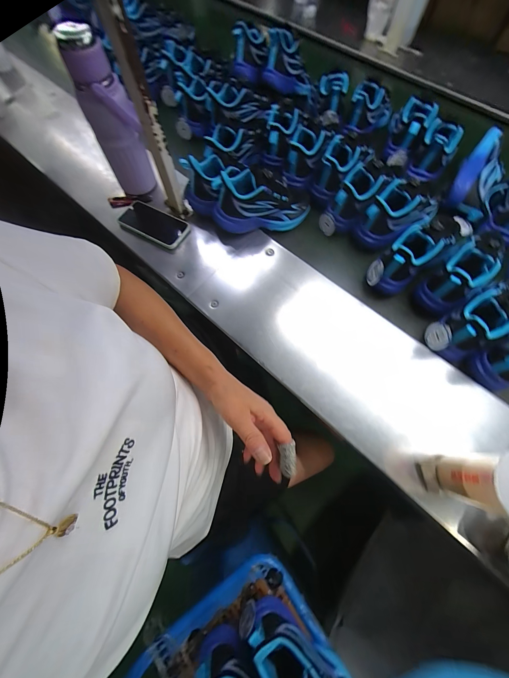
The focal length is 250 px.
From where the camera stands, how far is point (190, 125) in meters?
0.720

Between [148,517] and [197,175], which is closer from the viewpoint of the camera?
[148,517]

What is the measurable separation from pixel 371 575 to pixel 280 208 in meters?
1.117

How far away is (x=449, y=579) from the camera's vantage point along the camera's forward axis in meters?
0.711

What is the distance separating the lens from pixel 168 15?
2.914 ft

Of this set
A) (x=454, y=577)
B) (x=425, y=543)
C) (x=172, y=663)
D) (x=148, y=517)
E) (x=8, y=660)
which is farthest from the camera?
(x=425, y=543)

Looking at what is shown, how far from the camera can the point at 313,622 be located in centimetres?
48.5

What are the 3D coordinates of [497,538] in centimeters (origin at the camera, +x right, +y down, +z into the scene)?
(37.9, 31.2, 39.8)

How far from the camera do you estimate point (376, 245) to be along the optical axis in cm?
57.2

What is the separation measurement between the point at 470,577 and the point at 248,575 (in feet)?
2.134

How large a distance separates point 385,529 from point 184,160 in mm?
1222

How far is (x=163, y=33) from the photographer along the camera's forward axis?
36.29 inches

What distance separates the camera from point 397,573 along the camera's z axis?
78.0 centimetres

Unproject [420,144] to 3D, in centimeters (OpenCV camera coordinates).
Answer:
(39.3, -46.2, 60.4)

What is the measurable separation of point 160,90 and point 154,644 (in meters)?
1.353

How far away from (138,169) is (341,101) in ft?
1.825

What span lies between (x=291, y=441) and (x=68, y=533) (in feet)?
0.727

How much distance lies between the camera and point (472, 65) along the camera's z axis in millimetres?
800

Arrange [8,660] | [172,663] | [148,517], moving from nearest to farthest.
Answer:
[8,660] → [148,517] → [172,663]

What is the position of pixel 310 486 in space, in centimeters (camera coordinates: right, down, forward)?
(23.0, 60.3, 104.1)

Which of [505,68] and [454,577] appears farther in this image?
[505,68]

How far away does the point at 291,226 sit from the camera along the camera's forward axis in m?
0.604

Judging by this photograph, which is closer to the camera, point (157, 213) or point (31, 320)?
point (31, 320)
